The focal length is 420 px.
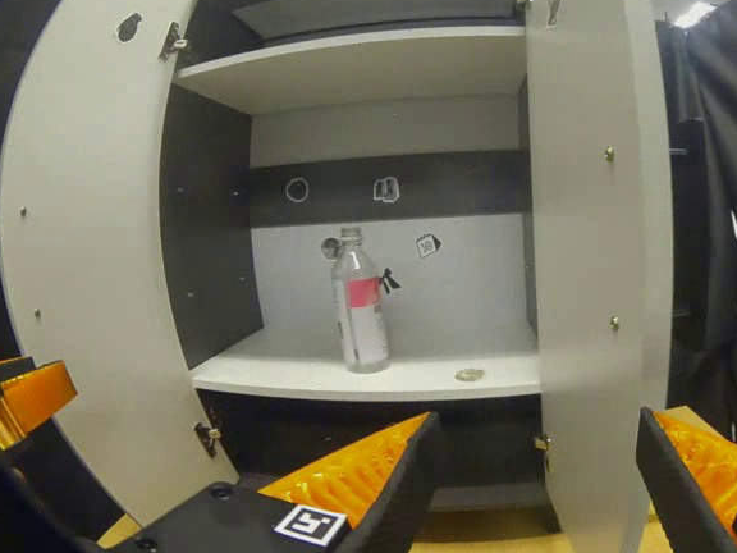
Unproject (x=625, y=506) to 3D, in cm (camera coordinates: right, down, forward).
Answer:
(12.1, 15.1, 15.9)

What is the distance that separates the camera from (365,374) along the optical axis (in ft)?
1.711

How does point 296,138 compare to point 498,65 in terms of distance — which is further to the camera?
point 296,138

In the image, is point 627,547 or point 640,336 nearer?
point 640,336

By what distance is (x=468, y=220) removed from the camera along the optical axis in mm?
658

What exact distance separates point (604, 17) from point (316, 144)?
609mm

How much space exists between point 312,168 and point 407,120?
193mm

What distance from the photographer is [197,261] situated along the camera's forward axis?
1.949 ft

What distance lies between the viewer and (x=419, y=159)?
25.99 inches

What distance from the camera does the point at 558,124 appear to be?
0.250 meters

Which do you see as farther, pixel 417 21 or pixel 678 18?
pixel 678 18

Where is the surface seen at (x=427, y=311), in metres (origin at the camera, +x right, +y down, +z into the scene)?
(0.102, 0.069, 0.700)

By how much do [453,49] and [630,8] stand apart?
1.068 feet

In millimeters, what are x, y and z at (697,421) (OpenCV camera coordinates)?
(675, 399, 625)

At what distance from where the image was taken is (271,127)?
70.8cm

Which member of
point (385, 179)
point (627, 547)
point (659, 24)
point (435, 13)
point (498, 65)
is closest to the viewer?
point (627, 547)

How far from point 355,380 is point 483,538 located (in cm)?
42.5

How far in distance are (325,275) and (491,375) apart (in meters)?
0.389

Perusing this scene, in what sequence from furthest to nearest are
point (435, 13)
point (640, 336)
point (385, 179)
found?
point (385, 179) > point (435, 13) > point (640, 336)

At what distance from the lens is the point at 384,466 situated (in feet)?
0.388

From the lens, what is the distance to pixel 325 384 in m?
0.494

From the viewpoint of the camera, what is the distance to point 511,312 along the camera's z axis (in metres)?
0.673

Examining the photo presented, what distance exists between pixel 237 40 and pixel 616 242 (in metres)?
0.676
